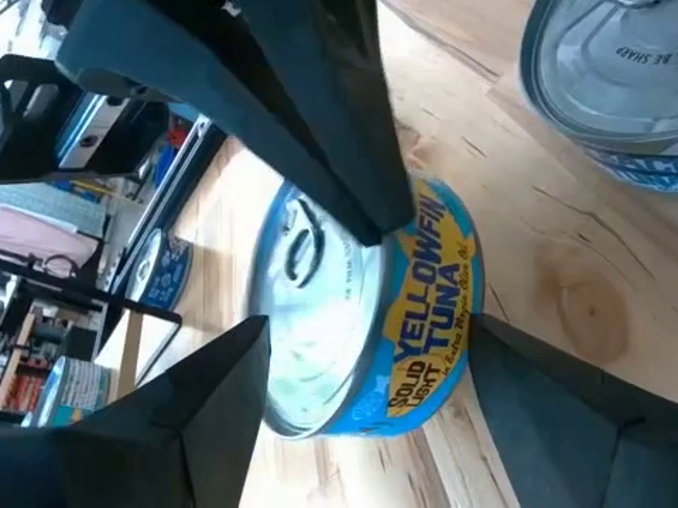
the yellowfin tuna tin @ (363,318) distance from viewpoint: 0.09 metres
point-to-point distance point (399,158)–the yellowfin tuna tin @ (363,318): 0.03 metres
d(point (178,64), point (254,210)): 0.21 metres
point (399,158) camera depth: 0.09 metres
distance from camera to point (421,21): 0.21 metres
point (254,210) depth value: 0.30 metres
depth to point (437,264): 0.10 metres
